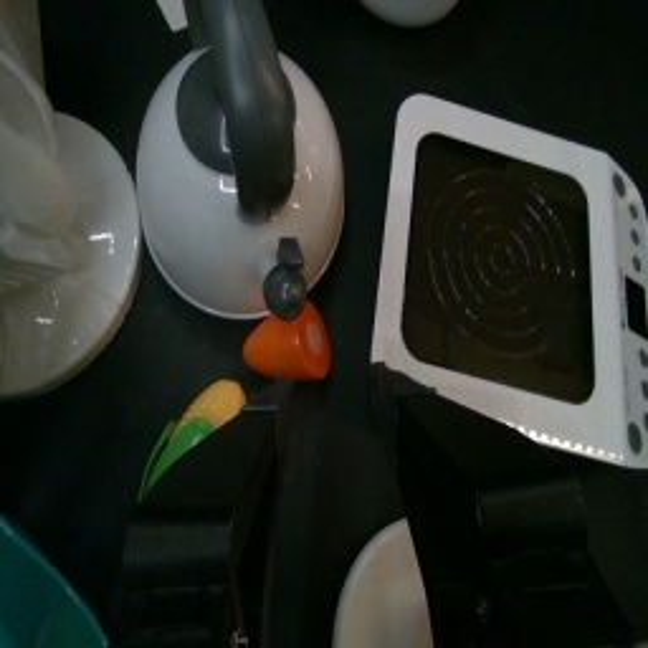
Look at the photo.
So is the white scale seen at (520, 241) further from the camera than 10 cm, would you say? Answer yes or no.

yes

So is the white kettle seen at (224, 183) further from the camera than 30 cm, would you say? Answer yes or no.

no

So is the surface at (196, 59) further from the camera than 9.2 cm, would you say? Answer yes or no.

yes

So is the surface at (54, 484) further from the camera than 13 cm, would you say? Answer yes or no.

yes

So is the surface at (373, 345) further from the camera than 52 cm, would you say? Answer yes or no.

no

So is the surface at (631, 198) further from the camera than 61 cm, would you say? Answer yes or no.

no

